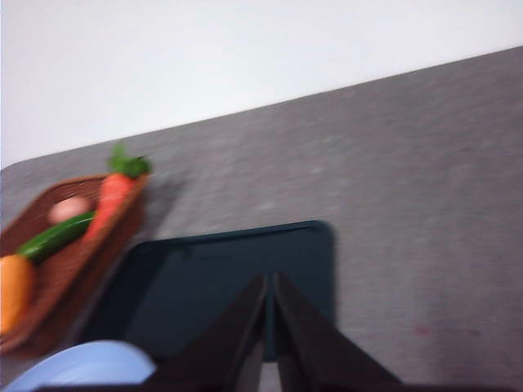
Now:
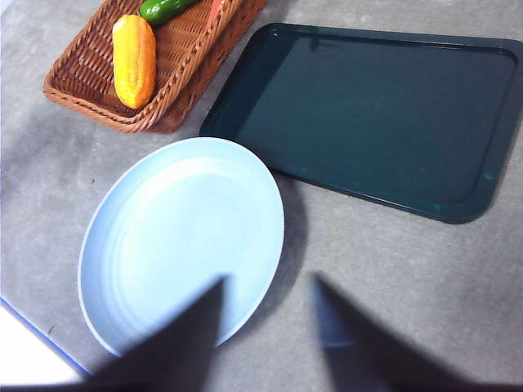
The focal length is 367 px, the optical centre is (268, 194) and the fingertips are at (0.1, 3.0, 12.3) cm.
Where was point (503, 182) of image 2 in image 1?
[341, 314]
